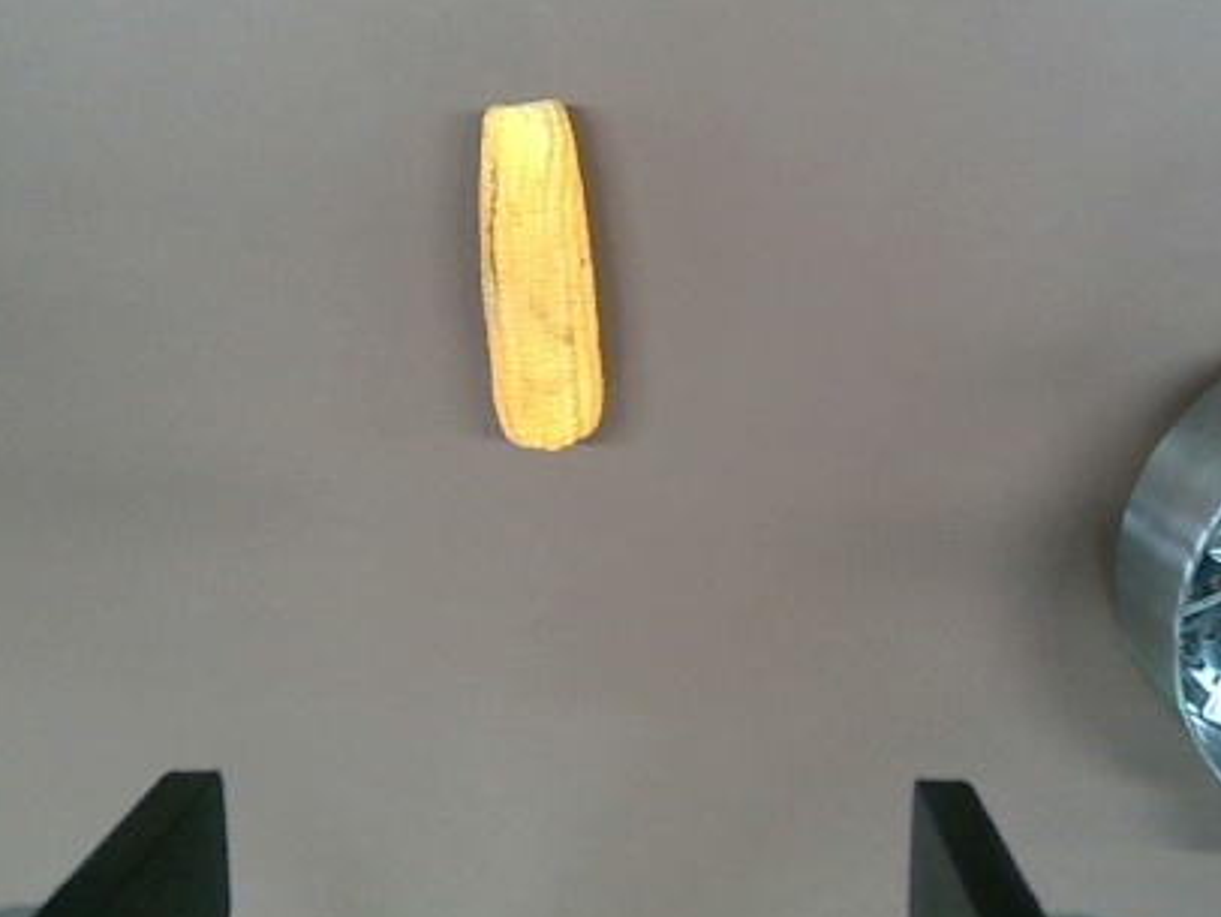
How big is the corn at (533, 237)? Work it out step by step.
Real span ≈ 14.9 cm
Edge pixels: (520, 105), (554, 450)
Apparent span = √((554 - 520)² + (450 - 105)²) = 347 px
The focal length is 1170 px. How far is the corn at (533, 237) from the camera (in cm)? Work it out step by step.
Depth = focal length × real span / apparent span = 1170 × 14.9 / 347 = 50.2 cm
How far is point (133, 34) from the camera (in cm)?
52.3
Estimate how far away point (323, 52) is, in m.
0.523
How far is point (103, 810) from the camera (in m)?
0.635
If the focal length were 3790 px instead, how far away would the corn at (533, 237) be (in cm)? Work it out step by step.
Depth = focal length × real span / apparent span = 3790 × 14.9 / 347 = 162.7 cm
